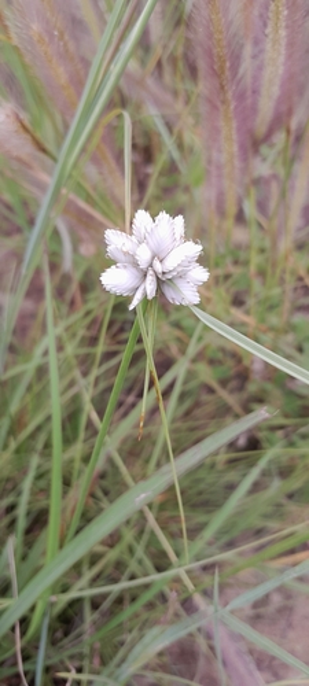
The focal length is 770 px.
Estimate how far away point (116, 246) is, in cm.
14.3
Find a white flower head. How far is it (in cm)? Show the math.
Location: (154, 261)
Endpoints: (107, 247), (208, 276)
Span in the image = √((208 - 107)² + (276 - 247)²) = 105 px
Real span ≈ 1.9 cm
Distance from the camera = focal length · real span / span in the image = 770 · 1.9 / 105 = 13.9 cm
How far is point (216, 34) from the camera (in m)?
0.183
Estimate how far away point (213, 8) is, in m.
0.176
